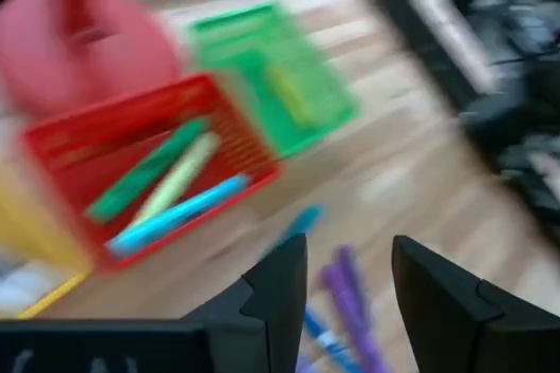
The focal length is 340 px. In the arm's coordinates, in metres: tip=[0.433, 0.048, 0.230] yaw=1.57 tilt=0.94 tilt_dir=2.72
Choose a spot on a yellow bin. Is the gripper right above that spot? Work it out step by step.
Yellow bin: pixel (20, 227)
Spot straight below the gripper: (206, 325)
Gap right in the image ≈ -0.139 m
Gap up in the image ≈ 0.056 m
Image right, in the arm's axes = (cos(yaw), sin(yaw)) = (cos(1.57), sin(1.57)) = (0.001, 1.000)
Image up, in the arm's axes = (-sin(yaw), cos(yaw)) = (-1.000, 0.001)
Move = gap right × image right + gap up × image up = -0.139 × (0.001, 1.000) + 0.056 × (-1.000, 0.001) = (-0.056, -0.139) m
Goal = tip + move = (0.433, 0.048) + (-0.056, -0.139) = (0.377, -0.091) m
Length of the move = √((-0.056)² + (-0.139)²) = 0.150 m
Lined up (within 0.02 m)? 0.150 ≥ 0.02, so no
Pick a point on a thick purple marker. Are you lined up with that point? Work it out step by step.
Thick purple marker: pixel (339, 288)
Spot straight below the gripper: (206, 325)
Gap right in the image ≈ 0.115 m
Gap up in the image ≈ 0.037 m
Image right, in the arm's axes = (cos(yaw), sin(yaw)) = (cos(1.57), sin(1.57)) = (0.001, 1.000)
Image up, in the arm's axes = (-sin(yaw), cos(yaw)) = (-1.000, 0.001)
Move = gap right × image right + gap up × image up = 0.115 × (0.001, 1.000) + 0.037 × (-1.000, 0.001) = (-0.037, 0.115) m
Goal = tip + move = (0.433, 0.048) + (-0.037, 0.115) = (0.396, 0.163) m
Length of the move = √((-0.037)² + 0.115²) = 0.121 m
Lined up (within 0.02 m)? 0.121 ≥ 0.02, so no
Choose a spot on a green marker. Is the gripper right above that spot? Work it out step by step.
Green marker: pixel (151, 167)
Spot straight below the gripper: (206, 325)
Gap right in the image ≈ -0.068 m
Gap up in the image ≈ 0.118 m
Image right, in the arm's axes = (cos(yaw), sin(yaw)) = (cos(1.57), sin(1.57)) = (0.001, 1.000)
Image up, in the arm's axes = (-sin(yaw), cos(yaw)) = (-1.000, 0.001)
Move = gap right × image right + gap up × image up = -0.068 × (0.001, 1.000) + 0.118 × (-1.000, 0.001) = (-0.118, -0.068) m
Goal = tip + move = (0.433, 0.048) + (-0.118, -0.068) = (0.315, -0.020) m
Length of the move = √((-0.118)² + (-0.068)²) = 0.136 m
Lined up (within 0.02 m)? 0.136 ≥ 0.02, so no
